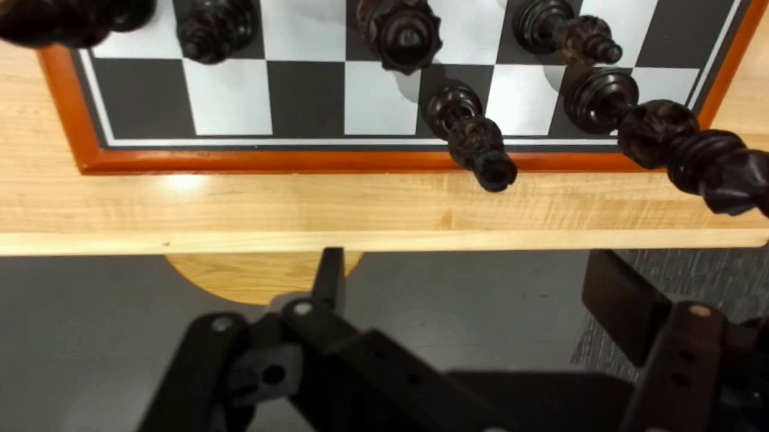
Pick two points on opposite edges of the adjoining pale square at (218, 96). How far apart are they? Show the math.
True size ~ 4.0 cm
Endpoints: (189, 96), (269, 96)
Size in pixels = 269 - 189 = 80 px
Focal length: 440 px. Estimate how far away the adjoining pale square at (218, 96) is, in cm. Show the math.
Distance = focal length * true size / size in pixels = 440 * 4.0 / 80 = 22.0 cm
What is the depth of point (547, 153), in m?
0.269
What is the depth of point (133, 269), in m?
1.402
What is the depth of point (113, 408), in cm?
178.6
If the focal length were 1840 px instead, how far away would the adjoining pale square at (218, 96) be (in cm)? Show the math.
Distance = focal length * true size / size in pixels = 1840 * 4.0 / 80 = 92.0 cm
